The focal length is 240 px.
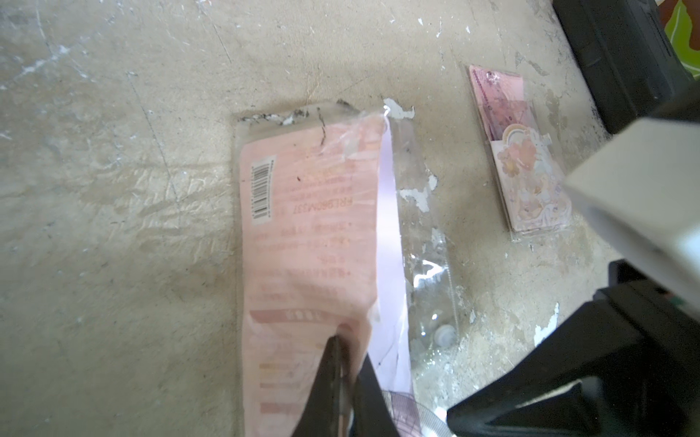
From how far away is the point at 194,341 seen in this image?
0.365 feet

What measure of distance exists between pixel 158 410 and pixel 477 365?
7.29 inches

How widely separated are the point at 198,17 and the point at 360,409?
20.2 cm

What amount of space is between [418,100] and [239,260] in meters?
0.183

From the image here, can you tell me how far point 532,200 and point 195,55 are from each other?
0.942 ft

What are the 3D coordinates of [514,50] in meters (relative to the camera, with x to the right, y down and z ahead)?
(0.208, -0.192, 0.304)

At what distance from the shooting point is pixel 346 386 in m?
0.074

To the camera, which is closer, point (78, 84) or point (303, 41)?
point (78, 84)

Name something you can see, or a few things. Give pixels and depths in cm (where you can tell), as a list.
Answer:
- black-and-white striped barcode (262, 189): 11.5 cm
- pale pink ruler set pouch (310, 234)

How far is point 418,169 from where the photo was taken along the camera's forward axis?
0.190 meters

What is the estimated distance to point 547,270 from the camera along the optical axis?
0.229 meters

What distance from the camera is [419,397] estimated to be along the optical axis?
0.148m

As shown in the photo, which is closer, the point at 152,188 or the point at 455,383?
the point at 152,188

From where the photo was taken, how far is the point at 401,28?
22.3cm

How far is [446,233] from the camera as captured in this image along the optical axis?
0.187 metres

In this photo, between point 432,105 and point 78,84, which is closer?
point 78,84

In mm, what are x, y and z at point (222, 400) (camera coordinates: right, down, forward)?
(-56, 78, 110)

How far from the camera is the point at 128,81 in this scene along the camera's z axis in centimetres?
12.4
